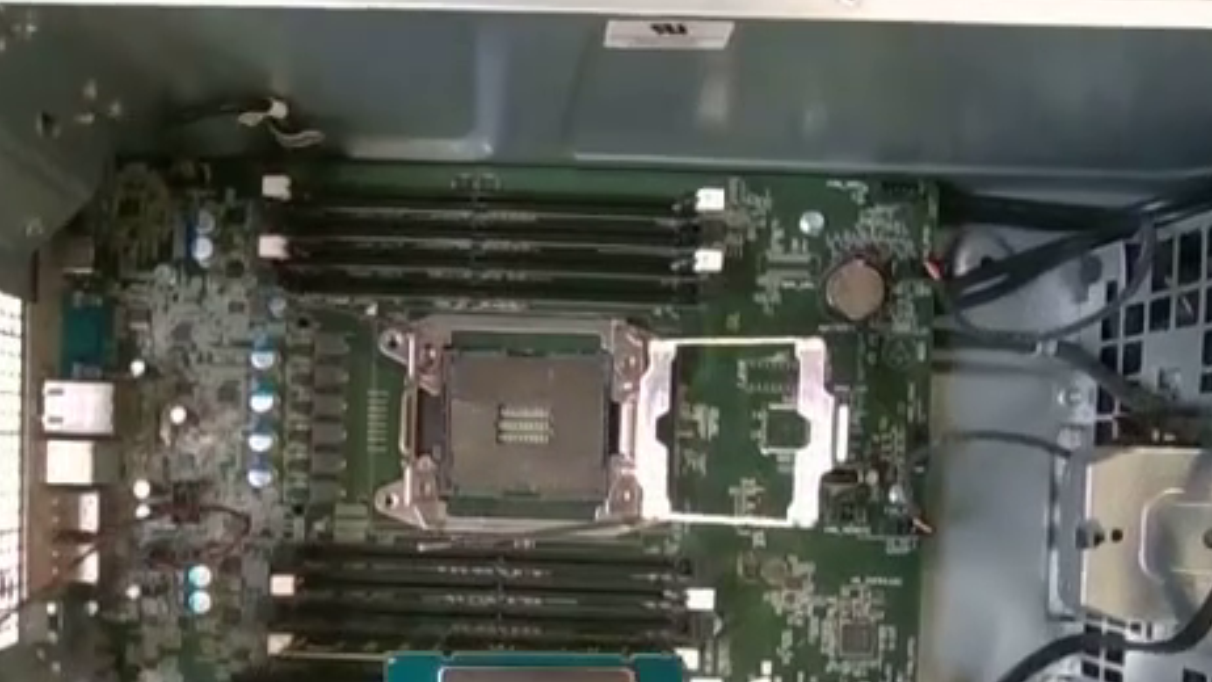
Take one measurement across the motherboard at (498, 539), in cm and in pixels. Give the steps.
Real span ≈ 30.6 cm
Opposite edges: (50, 531), (919, 547)
Span in the image = sqrt((919 - 50)^2 + (547 - 531)^2) = 869 px
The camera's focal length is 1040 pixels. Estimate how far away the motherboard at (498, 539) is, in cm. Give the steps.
Depth = focal length * real span / span in the image = 1040 * 30.6 / 869 = 36.6 cm
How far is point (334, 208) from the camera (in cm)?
36.3
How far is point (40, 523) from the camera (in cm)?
34.6
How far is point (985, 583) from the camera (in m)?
0.385
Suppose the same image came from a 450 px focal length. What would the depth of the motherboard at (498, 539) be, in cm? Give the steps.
Depth = focal length * real span / span in the image = 450 * 30.6 / 869 = 15.8 cm
